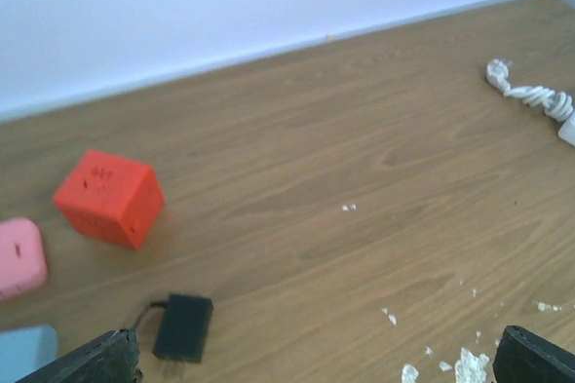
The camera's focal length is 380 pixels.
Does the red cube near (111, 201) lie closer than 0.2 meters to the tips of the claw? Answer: No
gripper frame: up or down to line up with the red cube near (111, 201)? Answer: Down
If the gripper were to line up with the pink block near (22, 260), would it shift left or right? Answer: Left
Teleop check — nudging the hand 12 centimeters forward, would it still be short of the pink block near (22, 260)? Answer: Yes
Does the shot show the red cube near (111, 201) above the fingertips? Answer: Yes
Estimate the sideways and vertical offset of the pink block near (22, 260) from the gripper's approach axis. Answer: Left 0.244 meters, then down 0.100 meters
